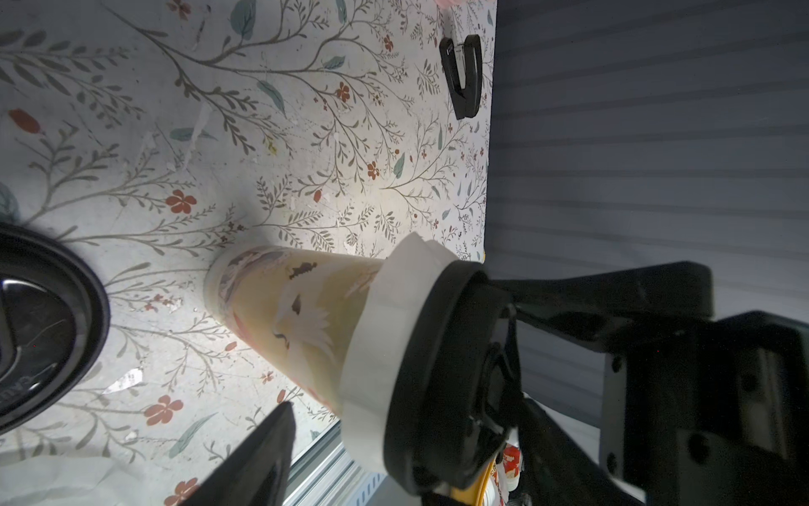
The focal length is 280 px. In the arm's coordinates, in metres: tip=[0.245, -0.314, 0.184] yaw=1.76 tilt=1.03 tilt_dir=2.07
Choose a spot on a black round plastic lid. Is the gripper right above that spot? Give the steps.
Black round plastic lid: pixel (437, 372)
Where the gripper would land: (187, 307)
Gap right in the picture ≈ -0.006 m (measured parallel to the ground, though from here the point appears right of the landing spot)
Gap up in the picture ≈ 0.023 m (measured parallel to the ground, though from here the point appears below the landing spot)
Picture right, in the arm's axes = (cos(yaw), sin(yaw)) = (cos(1.76), sin(1.76)) = (-0.188, 0.982)
Picture up, in the arm's axes = (-sin(yaw), cos(yaw)) = (-0.982, -0.188)
Move = gap right * picture right + gap up * picture up = -0.006 * (-0.188, 0.982) + 0.023 * (-0.982, -0.188) = (-0.021, -0.010) m
Target = tip + move = (0.245, -0.314) + (-0.021, -0.010) = (0.224, -0.324) m
Distance to move = sqrt((-0.021)^2 + (-0.010)^2) = 0.023 m
Lined up (within 0.02 m)? 0.023 >= 0.02, so no
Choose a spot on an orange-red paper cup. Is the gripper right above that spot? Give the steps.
Orange-red paper cup: pixel (280, 315)
Where the gripper would land: (187, 307)
Gap right in the picture ≈ 0.000 m
Gap up in the picture ≈ 0.018 m (measured parallel to the ground, though from here the point appears below the landing spot)
Picture right, in the arm's axes = (cos(yaw), sin(yaw)) = (cos(1.76), sin(1.76)) = (-0.188, 0.982)
Picture up, in the arm's axes = (-sin(yaw), cos(yaw)) = (-0.982, -0.188)
Move = gap right * picture right + gap up * picture up = 0.000 * (-0.188, 0.982) + 0.018 * (-0.982, -0.188) = (-0.018, -0.003) m
Target = tip + move = (0.245, -0.314) + (-0.018, -0.003) = (0.227, -0.317) m
Distance to move = sqrt((-0.018)^2 + (-0.003)^2) = 0.018 m
Lined up (within 0.02 m)? 0.018 < 0.02, so yes
